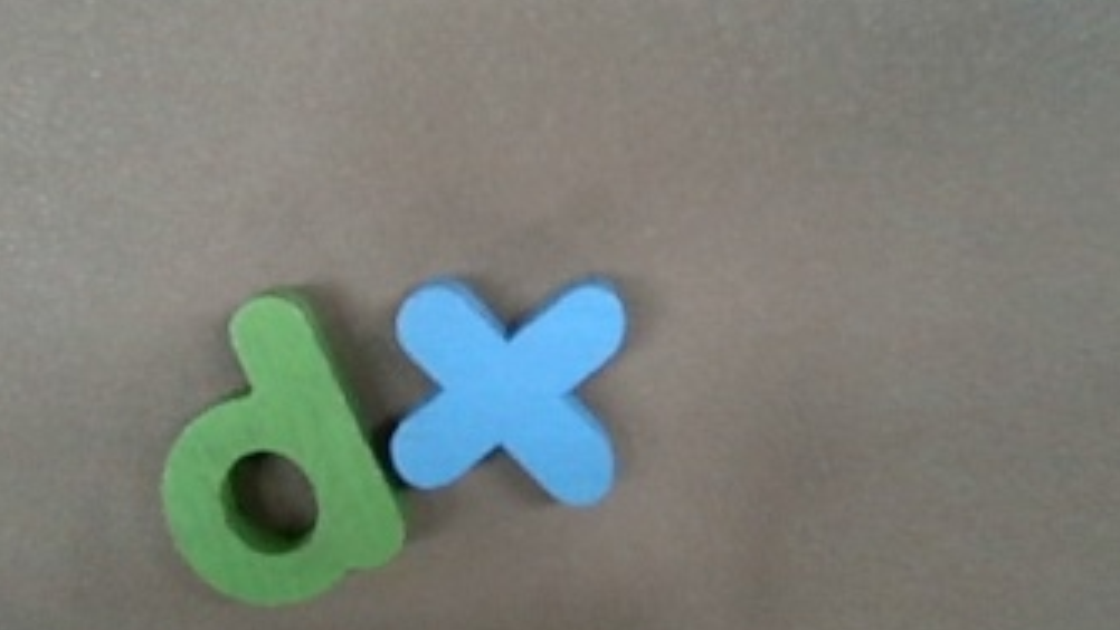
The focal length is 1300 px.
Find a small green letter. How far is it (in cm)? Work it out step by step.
Location: (296, 410)
Edge pixels: (164, 503), (358, 412)
Span in pixels = sqrt((358 - 164)**2 + (503 - 412)**2) = 214 px
Physical span ~ 2.4 cm
Distance from the camera = focal length * physical span / span in pixels = 1300 * 2.4 / 214 = 14.6 cm
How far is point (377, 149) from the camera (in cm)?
14.1
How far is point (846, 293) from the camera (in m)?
0.144
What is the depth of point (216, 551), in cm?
14.3
